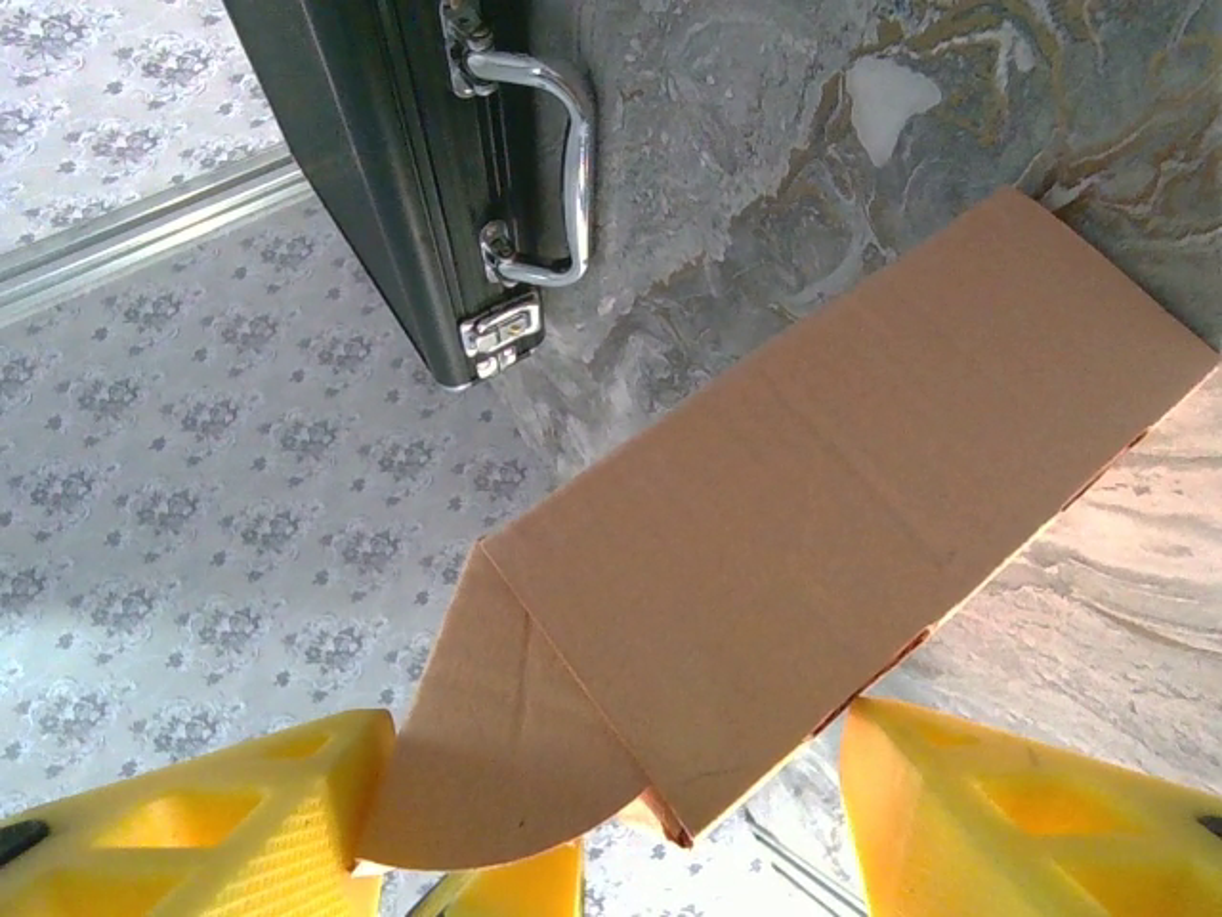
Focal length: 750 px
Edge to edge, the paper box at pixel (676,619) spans four centimetres.
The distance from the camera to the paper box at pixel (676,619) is nine centimetres.
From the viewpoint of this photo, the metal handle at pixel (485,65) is twenty-two centimetres away.
